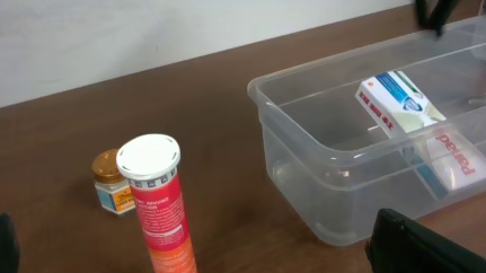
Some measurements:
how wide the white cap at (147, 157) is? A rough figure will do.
31 mm

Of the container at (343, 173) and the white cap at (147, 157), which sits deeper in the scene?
The container

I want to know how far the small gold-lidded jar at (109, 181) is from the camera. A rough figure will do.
331 mm

